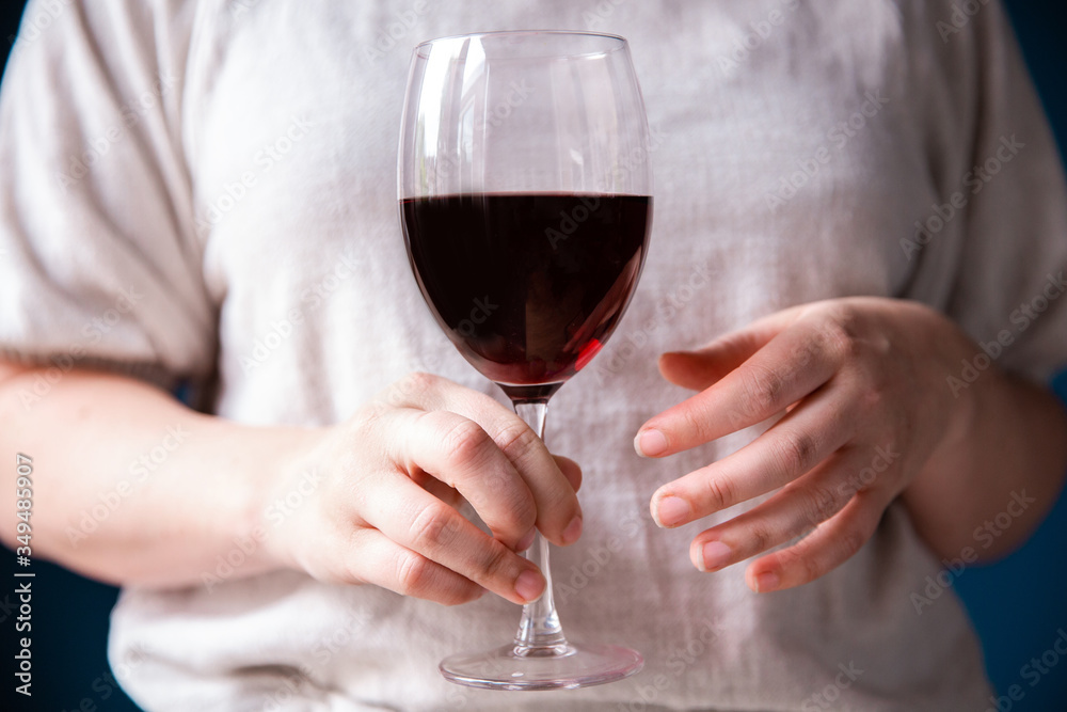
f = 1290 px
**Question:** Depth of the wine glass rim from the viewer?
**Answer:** 386 millimetres

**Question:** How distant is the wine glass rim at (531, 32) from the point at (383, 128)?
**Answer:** 154 millimetres

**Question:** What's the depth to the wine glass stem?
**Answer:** 422 millimetres

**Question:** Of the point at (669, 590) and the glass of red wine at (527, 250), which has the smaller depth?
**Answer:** The glass of red wine at (527, 250)

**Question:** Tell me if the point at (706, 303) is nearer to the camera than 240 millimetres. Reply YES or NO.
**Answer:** NO

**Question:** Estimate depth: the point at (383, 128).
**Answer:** 528 millimetres

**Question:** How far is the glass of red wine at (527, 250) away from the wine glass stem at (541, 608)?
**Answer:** 120 millimetres

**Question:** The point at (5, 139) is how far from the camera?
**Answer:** 557 millimetres

